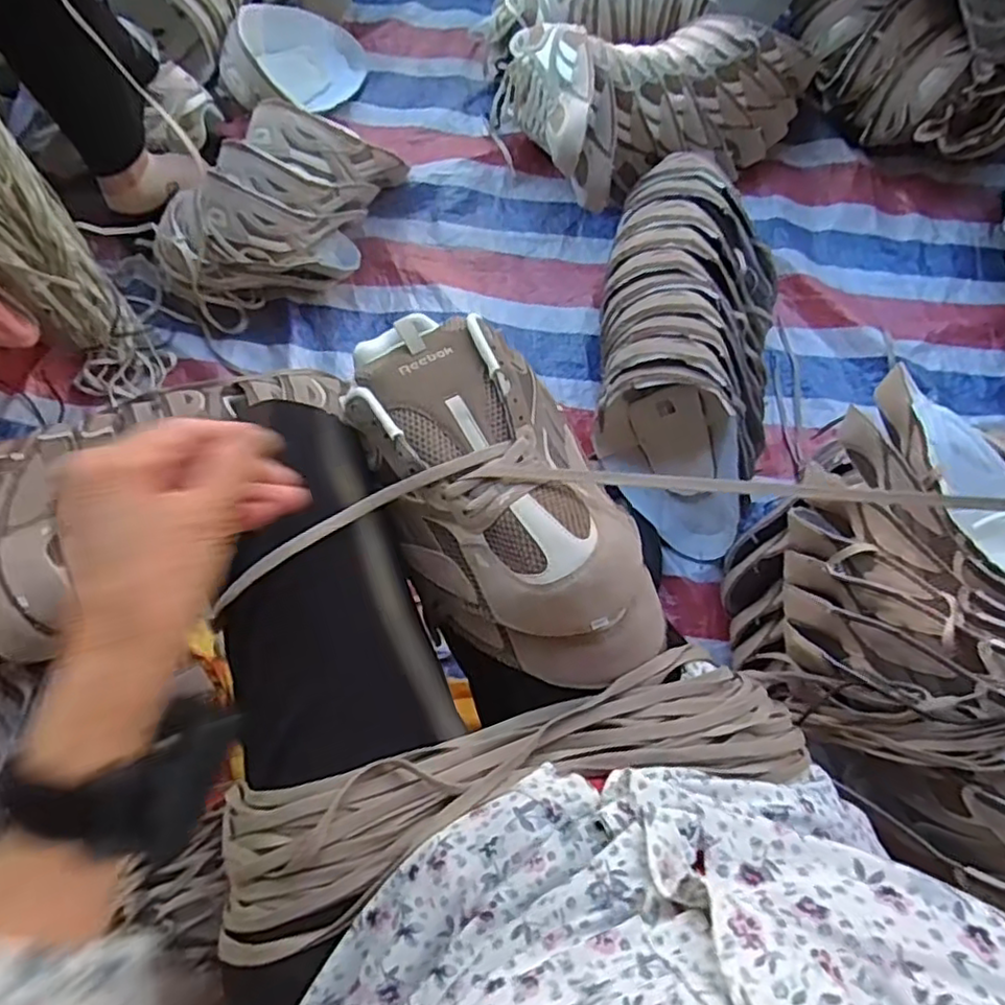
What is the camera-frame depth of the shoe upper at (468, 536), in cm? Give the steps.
Edge pixels: (389, 330), (609, 685)
Real span parallel to the image plane ≈ 26.8 cm
Apparent span = √((609 − 389)² + (685 − 330)²) = 418 px
Focal length ≈ 670 px
Distance from the camera = focal length × real span ÷ apparent span = 670 × 26.8 ÷ 418 = 43.0 cm
